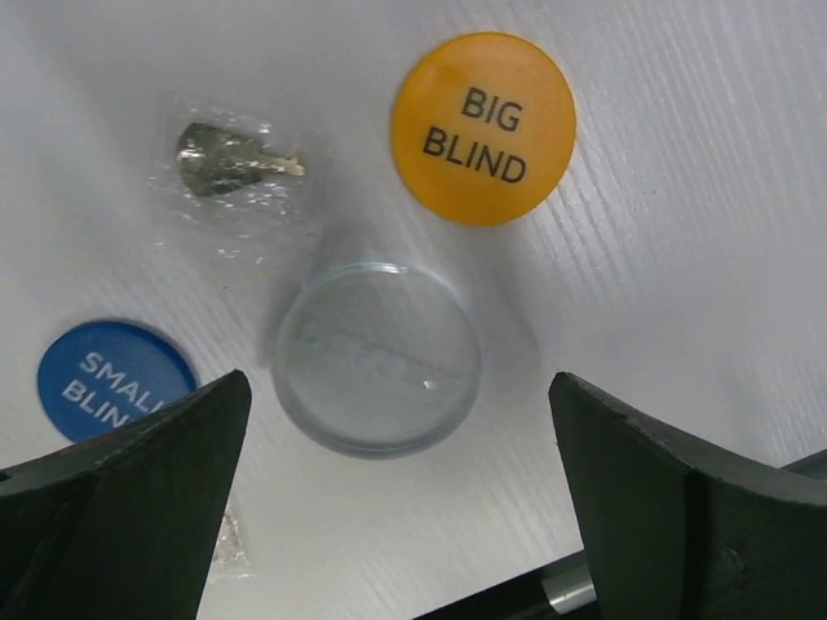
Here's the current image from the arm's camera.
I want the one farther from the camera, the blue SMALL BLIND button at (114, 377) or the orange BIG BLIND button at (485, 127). blue SMALL BLIND button
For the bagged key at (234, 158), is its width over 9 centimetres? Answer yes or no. No
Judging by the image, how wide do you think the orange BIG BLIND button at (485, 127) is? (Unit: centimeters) 4.8
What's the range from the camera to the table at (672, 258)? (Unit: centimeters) 14.7
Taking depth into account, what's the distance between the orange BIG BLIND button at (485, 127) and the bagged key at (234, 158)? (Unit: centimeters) 6.7
